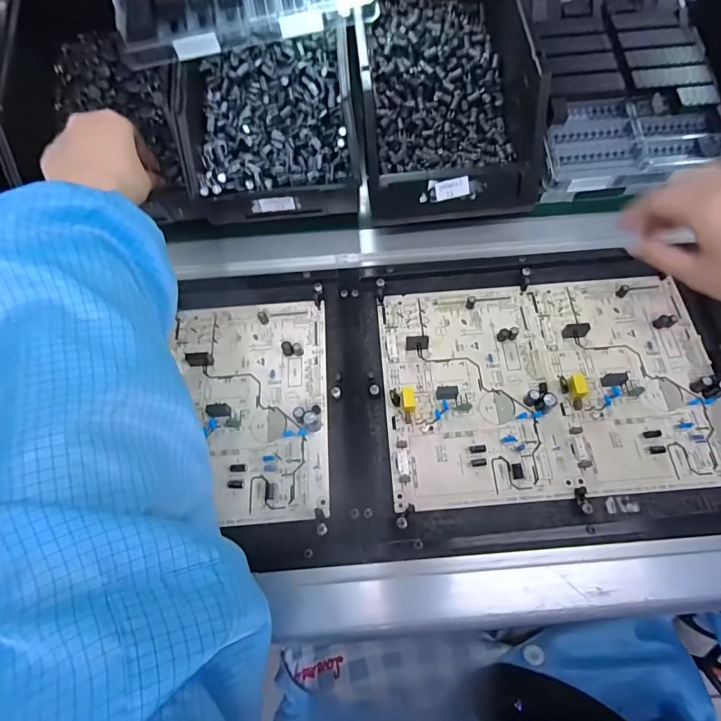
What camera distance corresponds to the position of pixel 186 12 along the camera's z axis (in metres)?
0.387

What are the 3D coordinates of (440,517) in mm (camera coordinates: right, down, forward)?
(63, 122, 342)

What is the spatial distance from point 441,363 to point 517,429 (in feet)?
0.283

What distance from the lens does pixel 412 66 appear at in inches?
17.17

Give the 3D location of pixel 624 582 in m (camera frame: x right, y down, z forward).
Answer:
(0.187, 0.157, 0.302)

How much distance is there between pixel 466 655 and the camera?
448 mm

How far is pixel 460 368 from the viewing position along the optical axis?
0.394 metres

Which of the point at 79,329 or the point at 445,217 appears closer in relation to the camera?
the point at 79,329

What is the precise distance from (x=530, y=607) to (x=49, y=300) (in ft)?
1.163

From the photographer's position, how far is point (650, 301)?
16.17 inches

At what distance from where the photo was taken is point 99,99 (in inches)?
17.70

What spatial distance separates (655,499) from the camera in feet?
1.099

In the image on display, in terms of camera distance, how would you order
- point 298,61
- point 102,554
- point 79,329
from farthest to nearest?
point 298,61, point 79,329, point 102,554

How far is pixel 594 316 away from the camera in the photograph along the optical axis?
1.328 ft

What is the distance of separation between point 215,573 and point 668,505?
33.2cm

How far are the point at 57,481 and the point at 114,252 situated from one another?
6.00 inches

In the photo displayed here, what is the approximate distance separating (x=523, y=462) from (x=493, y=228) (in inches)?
8.95

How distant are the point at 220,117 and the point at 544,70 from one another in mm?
289

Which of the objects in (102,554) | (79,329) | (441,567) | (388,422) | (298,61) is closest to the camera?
(102,554)

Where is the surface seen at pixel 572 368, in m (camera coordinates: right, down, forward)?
(0.190, 0.007, 0.385)

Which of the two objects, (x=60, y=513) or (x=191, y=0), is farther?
(x=191, y=0)

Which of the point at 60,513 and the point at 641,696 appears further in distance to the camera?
the point at 641,696

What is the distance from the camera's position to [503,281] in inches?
16.76
